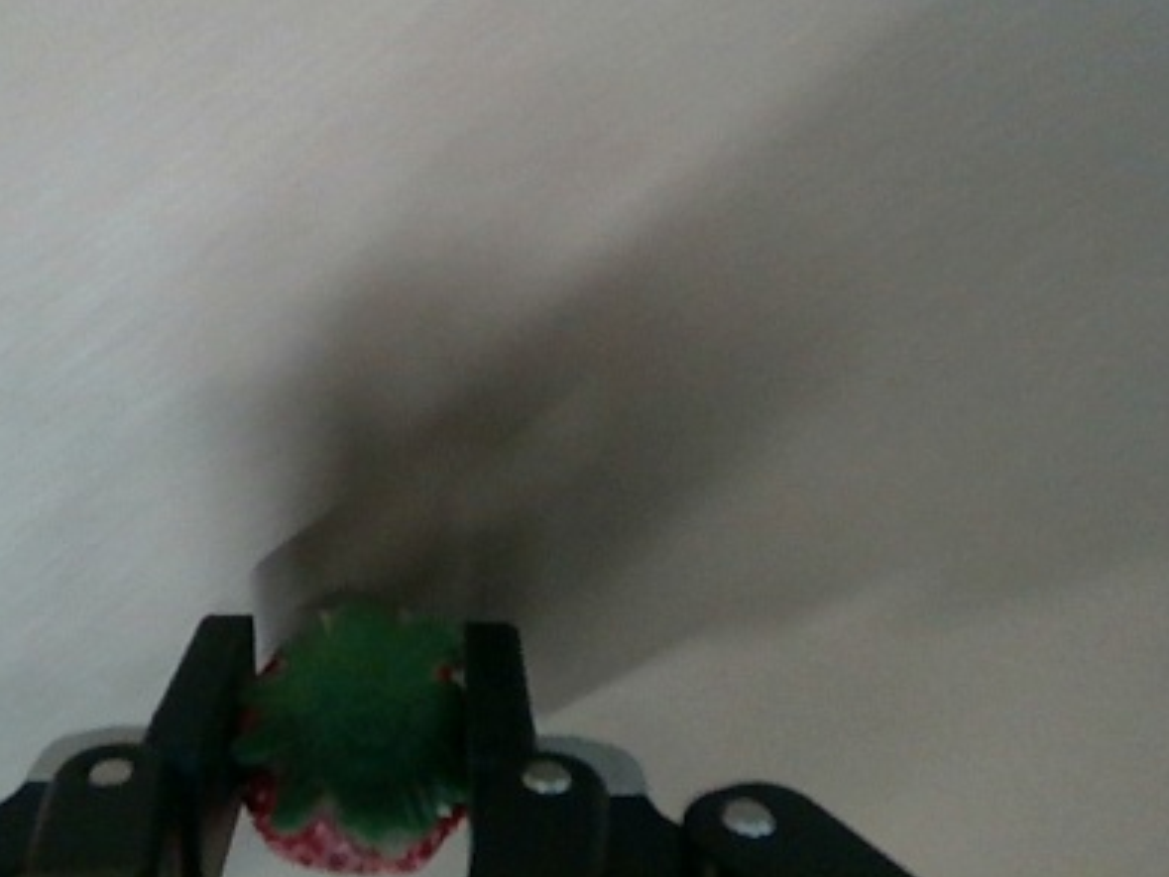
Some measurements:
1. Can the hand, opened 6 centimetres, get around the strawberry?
yep
